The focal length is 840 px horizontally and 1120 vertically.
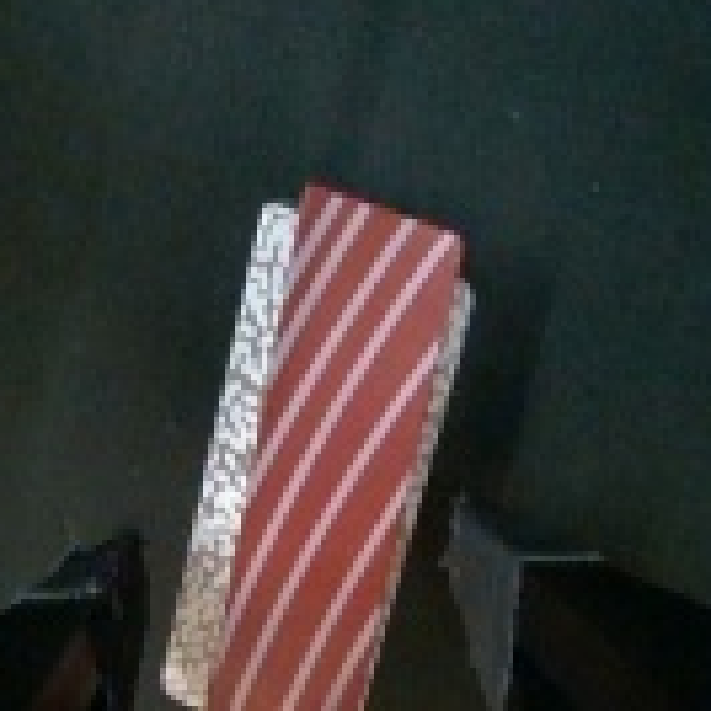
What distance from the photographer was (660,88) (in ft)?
0.515

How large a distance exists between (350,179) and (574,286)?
0.143 feet

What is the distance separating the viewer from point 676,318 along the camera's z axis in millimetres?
161

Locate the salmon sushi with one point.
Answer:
(318, 483)

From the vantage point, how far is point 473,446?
0.535 ft

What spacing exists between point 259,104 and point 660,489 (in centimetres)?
9.2

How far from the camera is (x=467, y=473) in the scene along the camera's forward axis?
0.163 m

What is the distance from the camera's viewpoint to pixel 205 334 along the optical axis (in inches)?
6.34

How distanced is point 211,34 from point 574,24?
6.5 centimetres

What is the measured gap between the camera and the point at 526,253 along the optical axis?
6.28 inches

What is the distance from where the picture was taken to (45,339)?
0.162 metres

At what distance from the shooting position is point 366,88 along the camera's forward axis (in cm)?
15.6

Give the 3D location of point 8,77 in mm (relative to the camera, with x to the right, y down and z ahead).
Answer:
(-66, -40, 157)

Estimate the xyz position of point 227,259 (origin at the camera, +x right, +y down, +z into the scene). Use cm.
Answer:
(-2.5, -1.4, 16.0)

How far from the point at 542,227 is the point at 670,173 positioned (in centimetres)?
2.3
